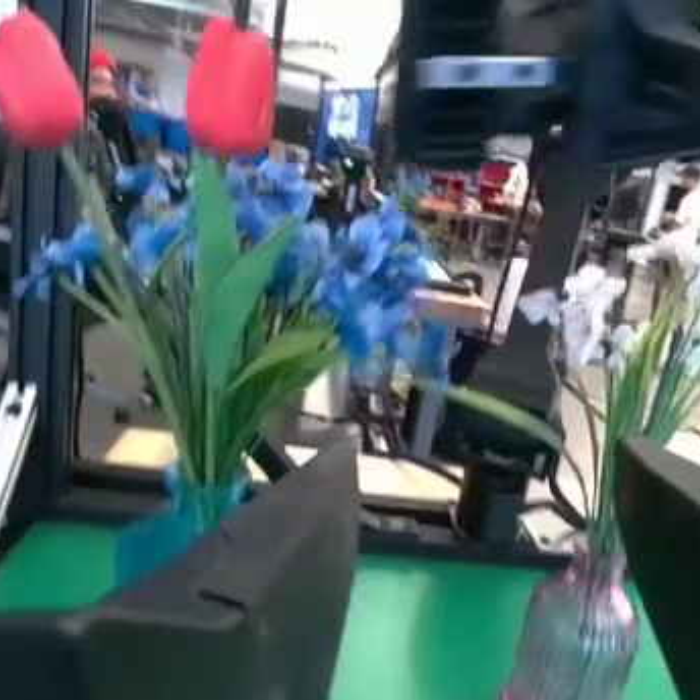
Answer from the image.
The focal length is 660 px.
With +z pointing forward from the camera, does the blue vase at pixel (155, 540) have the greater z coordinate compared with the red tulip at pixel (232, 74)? Yes.
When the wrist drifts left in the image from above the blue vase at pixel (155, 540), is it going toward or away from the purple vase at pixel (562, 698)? Away from.
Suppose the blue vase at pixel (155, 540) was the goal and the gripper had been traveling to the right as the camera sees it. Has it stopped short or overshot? Overshot.
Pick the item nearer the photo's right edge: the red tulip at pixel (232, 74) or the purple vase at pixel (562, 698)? The purple vase.
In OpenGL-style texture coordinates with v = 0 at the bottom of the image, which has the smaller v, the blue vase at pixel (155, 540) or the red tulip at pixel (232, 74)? The blue vase.
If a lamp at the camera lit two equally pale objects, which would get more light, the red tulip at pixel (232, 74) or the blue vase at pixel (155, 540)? The red tulip.
